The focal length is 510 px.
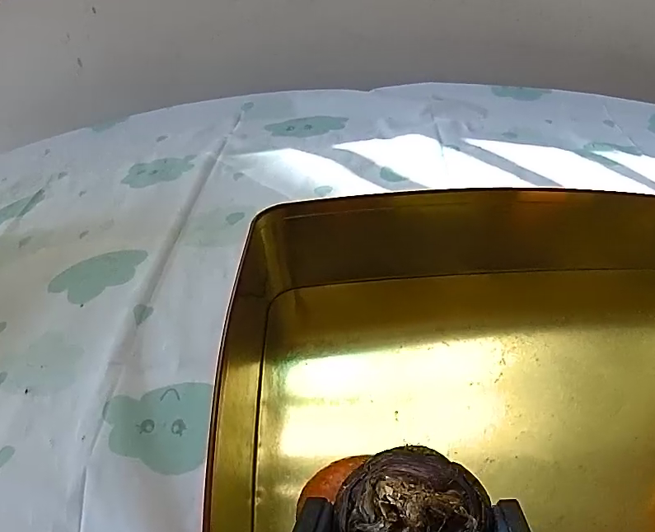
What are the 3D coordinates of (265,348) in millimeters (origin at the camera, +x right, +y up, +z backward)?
(-27, -36, -221)

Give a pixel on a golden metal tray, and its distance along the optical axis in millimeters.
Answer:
(490, 235), 229 millimeters

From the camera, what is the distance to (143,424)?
19.7cm

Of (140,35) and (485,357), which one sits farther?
(140,35)

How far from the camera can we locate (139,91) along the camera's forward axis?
0.61 metres

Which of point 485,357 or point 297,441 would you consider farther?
point 485,357

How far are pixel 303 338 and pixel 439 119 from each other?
0.26 m

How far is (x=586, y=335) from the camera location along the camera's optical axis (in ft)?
0.68

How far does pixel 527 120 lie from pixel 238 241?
268mm

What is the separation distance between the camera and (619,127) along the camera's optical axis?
1.296 feet

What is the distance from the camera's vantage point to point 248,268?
19.7cm

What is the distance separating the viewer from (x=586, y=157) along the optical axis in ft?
1.14

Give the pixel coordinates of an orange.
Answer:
(325, 482)

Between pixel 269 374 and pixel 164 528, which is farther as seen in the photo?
pixel 269 374

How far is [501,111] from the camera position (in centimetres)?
41.4

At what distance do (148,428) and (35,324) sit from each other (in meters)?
0.12

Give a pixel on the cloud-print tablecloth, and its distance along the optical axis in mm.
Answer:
(78, 482), 177 mm

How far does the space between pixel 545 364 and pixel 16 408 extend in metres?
0.25

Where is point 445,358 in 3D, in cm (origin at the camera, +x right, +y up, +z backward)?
(4.9, -3.8, -20.5)

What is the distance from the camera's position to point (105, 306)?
26.2cm
